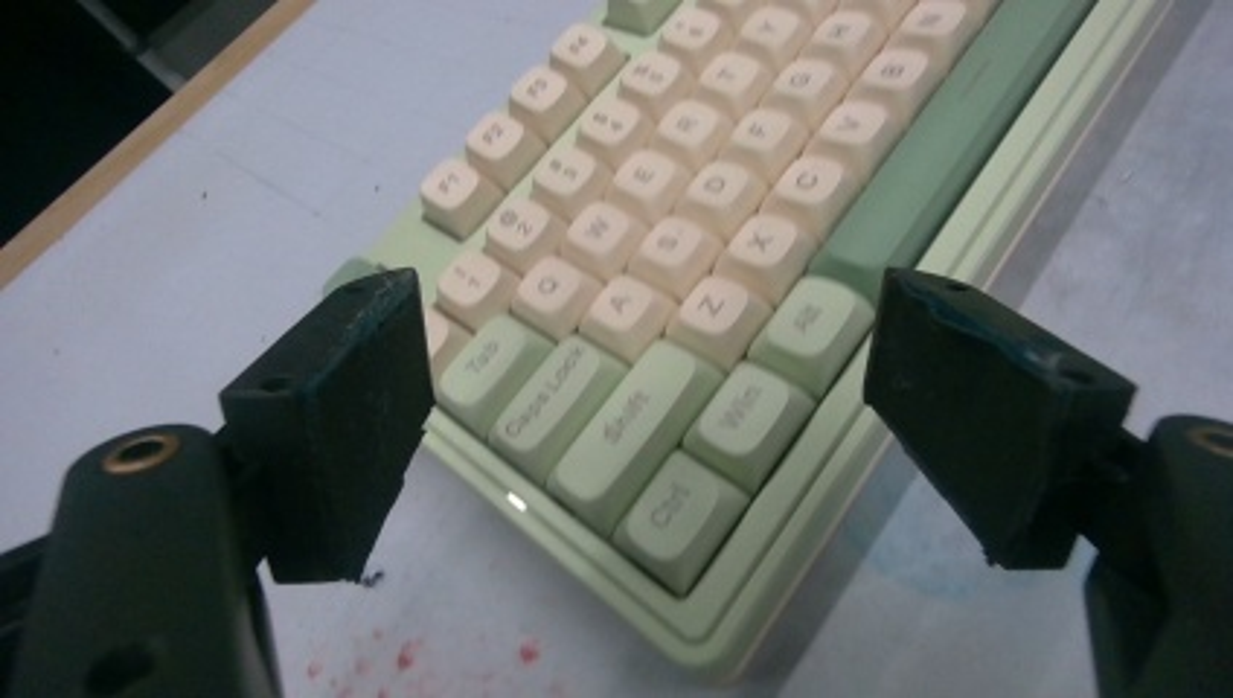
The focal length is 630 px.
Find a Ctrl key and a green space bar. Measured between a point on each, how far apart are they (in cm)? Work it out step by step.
Ctrl key: at (687, 510), depth ≈ 11.6 cm
Green space bar: at (888, 228), depth ≈ 13.2 cm
Difference in the image plane ≈ 7.1 cm
Depth difference = 13.2 − 11.6 = 1.6 cm
Distance = √(difference in the image plane² + depth difference²) = √(7.1² + 1.6²) = 7.3 cm
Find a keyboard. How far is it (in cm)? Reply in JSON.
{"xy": [742, 152], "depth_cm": 15.4}
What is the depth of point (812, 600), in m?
0.129
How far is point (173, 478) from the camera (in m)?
0.066
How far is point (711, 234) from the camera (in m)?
0.148
